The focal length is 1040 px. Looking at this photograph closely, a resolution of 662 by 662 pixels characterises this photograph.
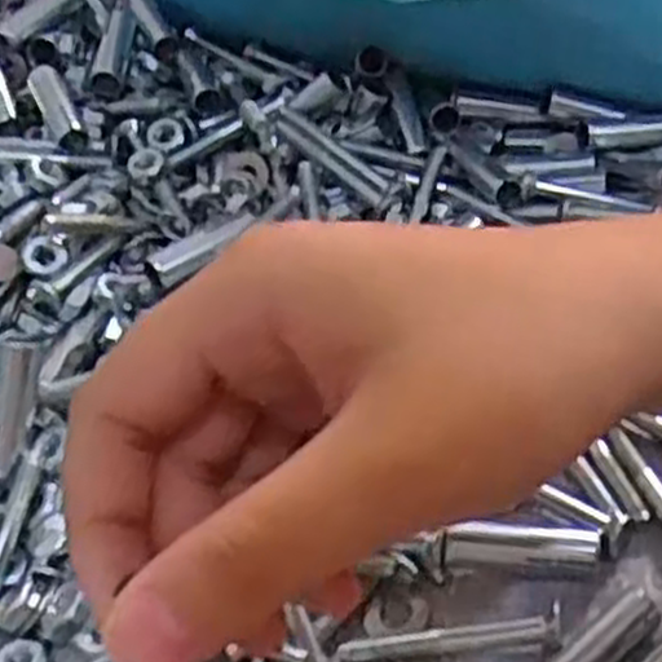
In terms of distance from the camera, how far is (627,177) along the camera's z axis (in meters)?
0.359

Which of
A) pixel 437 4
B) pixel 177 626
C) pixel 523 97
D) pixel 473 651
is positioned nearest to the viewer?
pixel 177 626

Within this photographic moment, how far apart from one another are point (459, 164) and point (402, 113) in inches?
1.28

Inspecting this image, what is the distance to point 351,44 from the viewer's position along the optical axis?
1.283ft

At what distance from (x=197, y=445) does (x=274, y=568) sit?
0.141 ft

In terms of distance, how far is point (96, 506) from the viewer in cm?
19.8

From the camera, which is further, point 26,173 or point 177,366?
point 26,173

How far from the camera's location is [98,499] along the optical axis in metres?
0.199

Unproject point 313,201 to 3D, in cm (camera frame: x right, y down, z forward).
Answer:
(-0.5, -4.4, 35.2)

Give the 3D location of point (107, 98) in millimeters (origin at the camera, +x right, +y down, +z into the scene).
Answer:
(-83, -88, 401)

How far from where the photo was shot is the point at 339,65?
1.351ft

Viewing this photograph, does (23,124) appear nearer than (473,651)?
No

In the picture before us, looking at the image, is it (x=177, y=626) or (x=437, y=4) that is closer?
(x=177, y=626)

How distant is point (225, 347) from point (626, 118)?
0.797 ft

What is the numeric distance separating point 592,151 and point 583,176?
0.012 metres

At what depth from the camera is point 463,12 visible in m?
0.345

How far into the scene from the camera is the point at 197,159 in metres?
0.391

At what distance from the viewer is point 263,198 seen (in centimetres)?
37.4

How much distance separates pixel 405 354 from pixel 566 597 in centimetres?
11.5

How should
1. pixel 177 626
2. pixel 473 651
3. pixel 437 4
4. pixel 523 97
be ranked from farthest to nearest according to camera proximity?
pixel 523 97 → pixel 437 4 → pixel 473 651 → pixel 177 626

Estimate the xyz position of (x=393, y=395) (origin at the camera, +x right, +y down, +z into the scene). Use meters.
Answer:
(0.011, 0.011, 0.179)

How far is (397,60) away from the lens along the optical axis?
38.9 centimetres
